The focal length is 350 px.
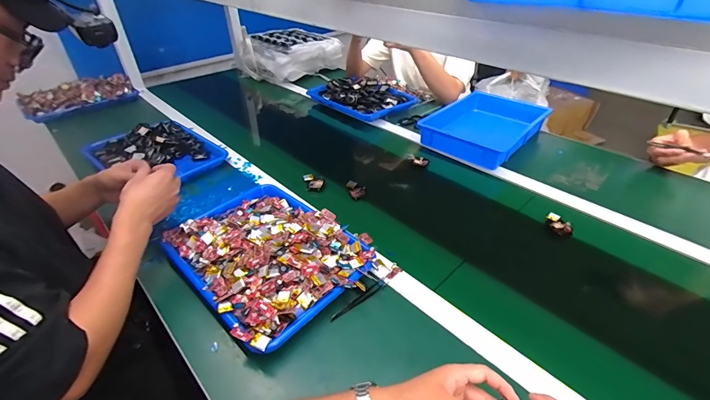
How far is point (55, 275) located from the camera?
0.450 metres

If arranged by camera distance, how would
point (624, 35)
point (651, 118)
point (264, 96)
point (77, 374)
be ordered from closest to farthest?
point (624, 35), point (77, 374), point (264, 96), point (651, 118)

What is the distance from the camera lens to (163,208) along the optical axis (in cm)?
56.5

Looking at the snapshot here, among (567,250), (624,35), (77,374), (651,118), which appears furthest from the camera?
(651,118)

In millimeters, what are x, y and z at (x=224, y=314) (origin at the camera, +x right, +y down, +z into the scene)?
(-186, 162, 497)

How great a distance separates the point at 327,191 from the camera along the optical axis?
0.791m

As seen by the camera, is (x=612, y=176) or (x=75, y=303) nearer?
(x=75, y=303)

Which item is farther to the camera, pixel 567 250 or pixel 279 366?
pixel 567 250

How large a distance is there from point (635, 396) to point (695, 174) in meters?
0.814

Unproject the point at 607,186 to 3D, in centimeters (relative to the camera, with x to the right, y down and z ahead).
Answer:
(57.8, -3.1, 79.8)

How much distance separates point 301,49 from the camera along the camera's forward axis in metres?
1.288

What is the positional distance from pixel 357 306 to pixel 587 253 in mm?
945

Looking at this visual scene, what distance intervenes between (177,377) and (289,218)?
36.1 cm

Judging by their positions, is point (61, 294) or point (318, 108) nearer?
point (61, 294)

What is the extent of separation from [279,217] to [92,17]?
40.7 centimetres

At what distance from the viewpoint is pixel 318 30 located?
5.046 ft

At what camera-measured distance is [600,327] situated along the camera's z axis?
3.535 ft

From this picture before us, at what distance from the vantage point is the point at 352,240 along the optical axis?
24.34 inches

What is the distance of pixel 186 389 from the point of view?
645 mm

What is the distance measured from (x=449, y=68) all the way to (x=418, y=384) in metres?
1.043

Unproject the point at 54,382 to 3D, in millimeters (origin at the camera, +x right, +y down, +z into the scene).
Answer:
(-351, 212, 407)

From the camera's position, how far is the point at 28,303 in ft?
1.277

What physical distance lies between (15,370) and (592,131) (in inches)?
109.26
